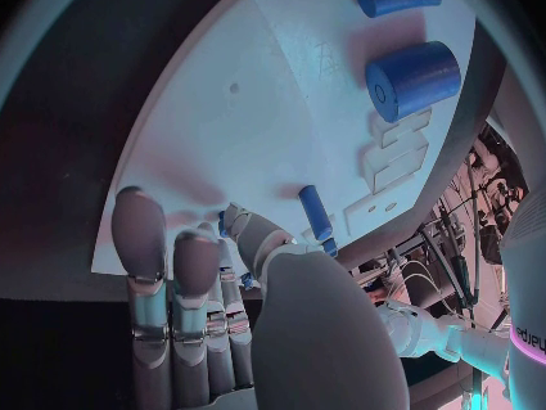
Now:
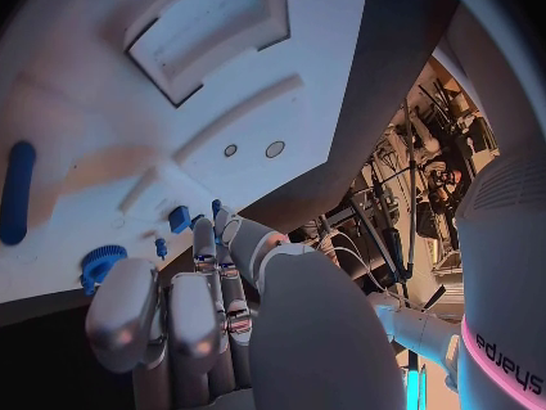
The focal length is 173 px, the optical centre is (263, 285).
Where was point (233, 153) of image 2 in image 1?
[371, 209]
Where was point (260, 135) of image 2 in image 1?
[386, 200]
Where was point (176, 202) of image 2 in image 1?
[331, 235]
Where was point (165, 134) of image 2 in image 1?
[348, 197]
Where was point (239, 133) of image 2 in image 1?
[379, 200]
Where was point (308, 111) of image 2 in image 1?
[410, 184]
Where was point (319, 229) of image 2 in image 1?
[388, 258]
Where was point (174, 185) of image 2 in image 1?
[336, 224]
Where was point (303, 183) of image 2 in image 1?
[394, 222]
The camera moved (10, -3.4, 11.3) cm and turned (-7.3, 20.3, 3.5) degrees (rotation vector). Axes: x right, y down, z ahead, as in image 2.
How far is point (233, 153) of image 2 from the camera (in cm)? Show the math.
In image 1: (371, 209)
Lens distortion: too large to triangulate
Depth by eye ≈ 13.9 cm
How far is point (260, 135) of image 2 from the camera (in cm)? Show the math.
In image 1: (386, 200)
Lens distortion: too large to triangulate
Depth by eye ≈ 13.3 cm
